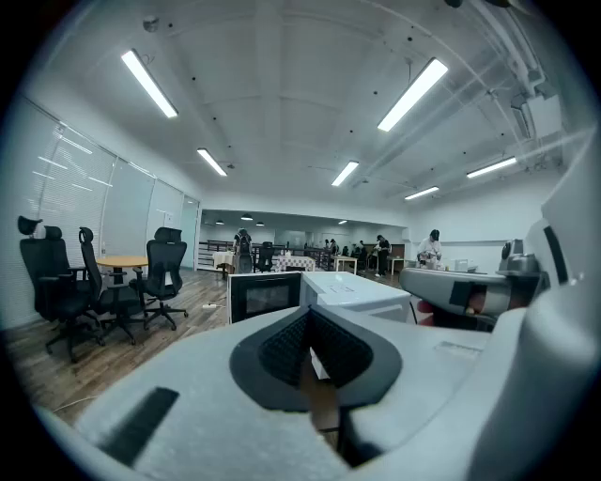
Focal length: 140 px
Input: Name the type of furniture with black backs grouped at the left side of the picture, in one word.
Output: Chairs
Input: At what distance from the camera does the spot at (248, 131) appear? (in m)
Output: 2.83 m
Input: Can you tell how far the spot at (201, 271) is from the camera? (in m)
Output: 4.09 m
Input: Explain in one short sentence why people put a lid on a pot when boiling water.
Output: A lid traps heat so the water boils faster.
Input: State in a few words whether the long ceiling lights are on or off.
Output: Switched on
Input: checking depth order, the point at (265, 295) or the spot at (214, 209) nearer the camera?
Output: the point at (265, 295)
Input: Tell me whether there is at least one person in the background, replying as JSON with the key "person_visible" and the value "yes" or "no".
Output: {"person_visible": "yes"}
